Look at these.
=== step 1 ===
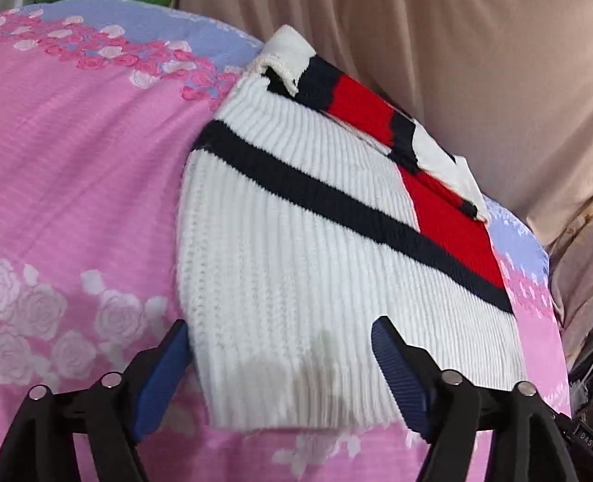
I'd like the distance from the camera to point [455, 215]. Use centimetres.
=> The camera is 37.4 cm from point [455, 215].
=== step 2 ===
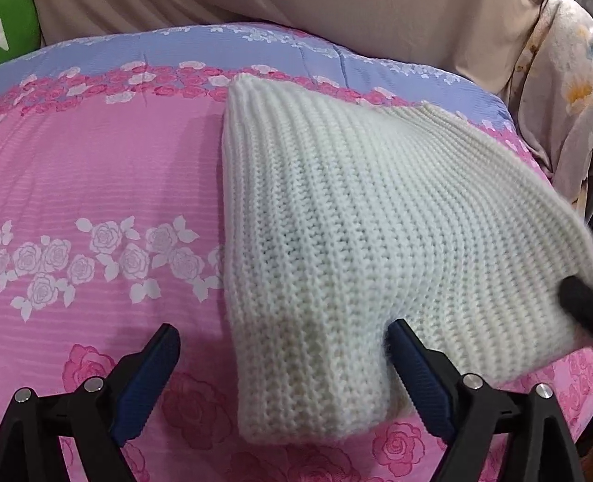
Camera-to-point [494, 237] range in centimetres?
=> Around 13.1 cm.
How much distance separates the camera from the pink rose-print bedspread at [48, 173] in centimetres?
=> 16.7 cm, roughly.
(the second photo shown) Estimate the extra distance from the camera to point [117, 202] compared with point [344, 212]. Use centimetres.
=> Estimated 4.8 cm.
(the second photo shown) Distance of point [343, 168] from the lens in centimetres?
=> About 13.8 cm.
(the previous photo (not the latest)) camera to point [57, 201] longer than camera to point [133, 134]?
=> Nope.
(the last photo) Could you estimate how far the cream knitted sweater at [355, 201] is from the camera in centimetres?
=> About 12.8 cm.
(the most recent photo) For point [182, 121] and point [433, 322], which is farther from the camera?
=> My answer is point [182, 121].
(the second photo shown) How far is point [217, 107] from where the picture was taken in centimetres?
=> Close to 26.7 cm.
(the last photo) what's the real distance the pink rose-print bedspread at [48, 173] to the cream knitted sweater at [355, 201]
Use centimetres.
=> Around 23.8 cm, point to point.
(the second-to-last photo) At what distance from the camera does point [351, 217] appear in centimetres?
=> That's 22.5 cm.
